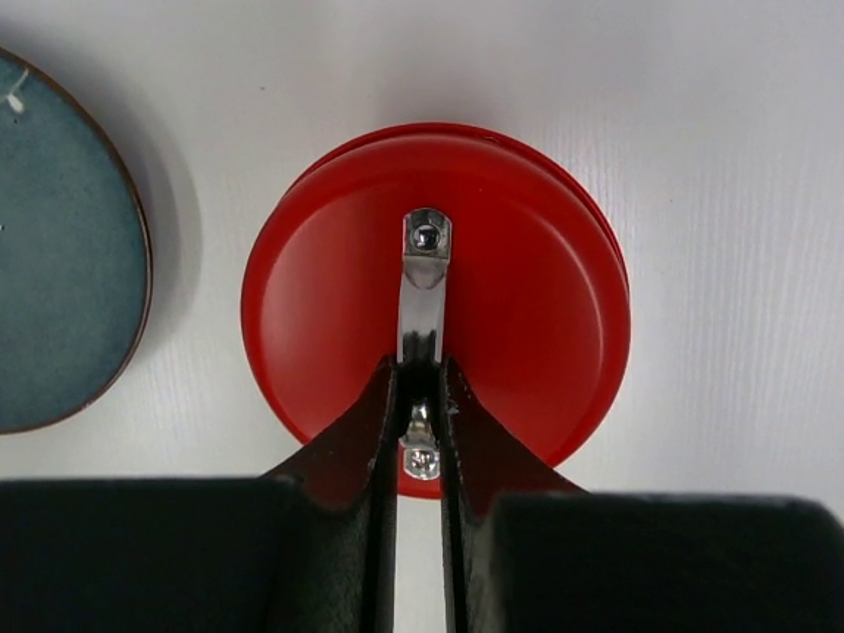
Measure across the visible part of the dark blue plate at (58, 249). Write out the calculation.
Real size ~ 17.8 cm
Opposite edges: (58, 86), (58, 418)
Size in the image = 418 - 86 = 332 px
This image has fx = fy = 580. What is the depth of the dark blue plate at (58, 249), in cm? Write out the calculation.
Distance from the camera = focal length * real size / size in the image = 580 * 17.8 / 332 = 31.1 cm
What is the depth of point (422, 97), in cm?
29.3
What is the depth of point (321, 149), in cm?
30.1
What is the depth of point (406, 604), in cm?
37.9
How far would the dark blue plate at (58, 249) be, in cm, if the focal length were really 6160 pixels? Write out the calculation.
Distance from the camera = focal length * real size / size in the image = 6160 * 17.8 / 332 = 330.3 cm
